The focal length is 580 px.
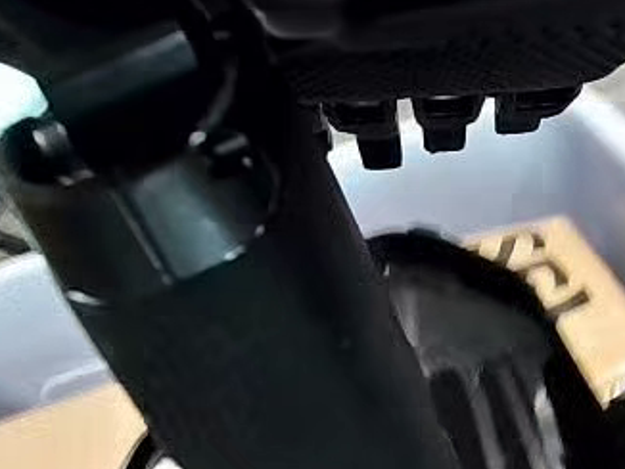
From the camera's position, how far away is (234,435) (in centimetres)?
6.8

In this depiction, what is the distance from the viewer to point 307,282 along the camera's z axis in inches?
2.66

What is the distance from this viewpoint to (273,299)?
6.5 centimetres

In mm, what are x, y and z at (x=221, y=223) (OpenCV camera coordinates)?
(-9, -1, 62)

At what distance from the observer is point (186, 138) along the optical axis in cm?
6.1

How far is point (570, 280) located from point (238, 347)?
7.92 inches

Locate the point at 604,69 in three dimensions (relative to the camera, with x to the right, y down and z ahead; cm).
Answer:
(3.4, -1.9, 6.7)

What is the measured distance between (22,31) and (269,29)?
0.022 m

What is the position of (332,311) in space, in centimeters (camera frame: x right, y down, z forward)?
(0.2, 0.9, 7.0)

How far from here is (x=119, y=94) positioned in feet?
0.199

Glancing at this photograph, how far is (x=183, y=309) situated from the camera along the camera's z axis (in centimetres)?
6.3

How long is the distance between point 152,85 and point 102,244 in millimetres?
16

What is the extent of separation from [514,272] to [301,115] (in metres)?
0.199

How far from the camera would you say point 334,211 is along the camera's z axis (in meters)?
0.072

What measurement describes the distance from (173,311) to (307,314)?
0.048 ft

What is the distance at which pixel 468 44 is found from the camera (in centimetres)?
6.4

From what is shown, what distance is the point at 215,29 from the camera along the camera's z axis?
0.202ft
